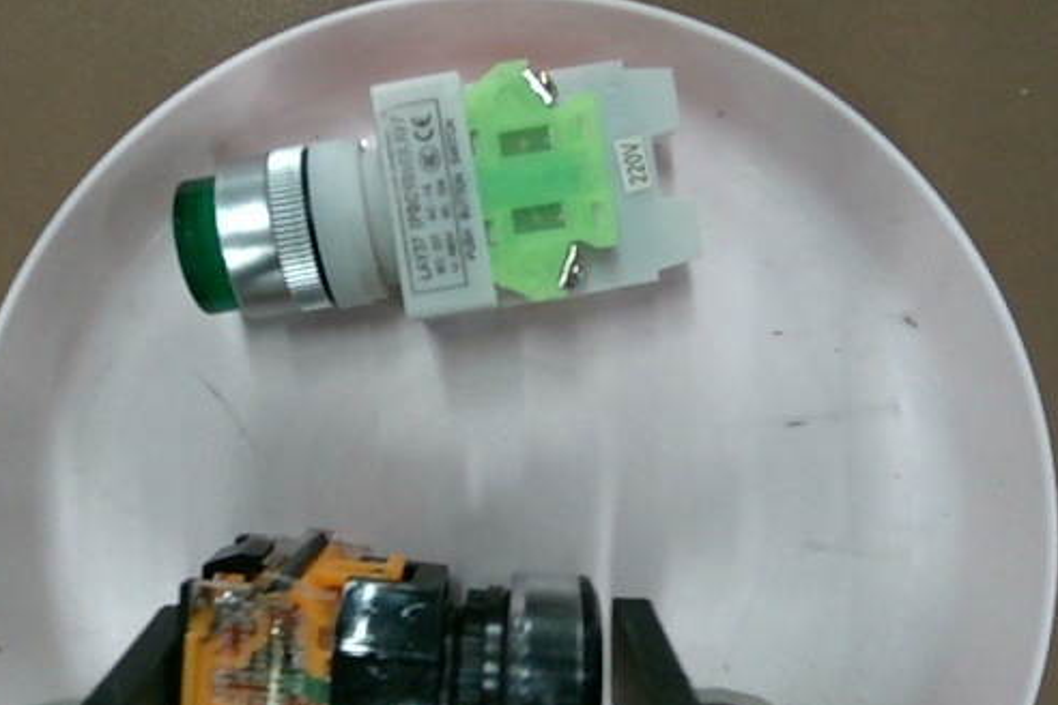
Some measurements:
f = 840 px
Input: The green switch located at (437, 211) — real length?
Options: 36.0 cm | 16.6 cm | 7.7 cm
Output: 7.7 cm
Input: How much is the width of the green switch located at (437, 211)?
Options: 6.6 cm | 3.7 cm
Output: 3.7 cm
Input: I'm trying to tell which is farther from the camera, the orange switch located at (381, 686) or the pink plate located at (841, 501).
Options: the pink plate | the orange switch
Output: the pink plate
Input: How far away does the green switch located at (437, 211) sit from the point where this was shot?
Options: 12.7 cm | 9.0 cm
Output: 12.7 cm
